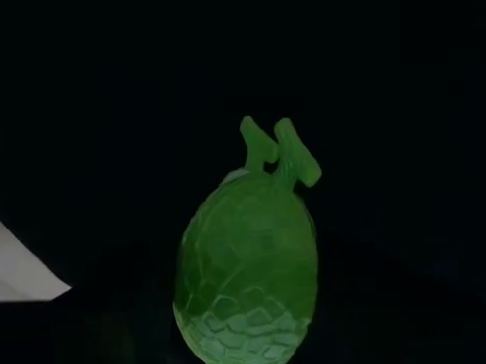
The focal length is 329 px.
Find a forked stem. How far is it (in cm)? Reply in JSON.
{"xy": [289, 159], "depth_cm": 9.2}
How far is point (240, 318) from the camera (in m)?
0.09
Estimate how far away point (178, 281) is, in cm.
9.2
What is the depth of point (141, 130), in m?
0.10
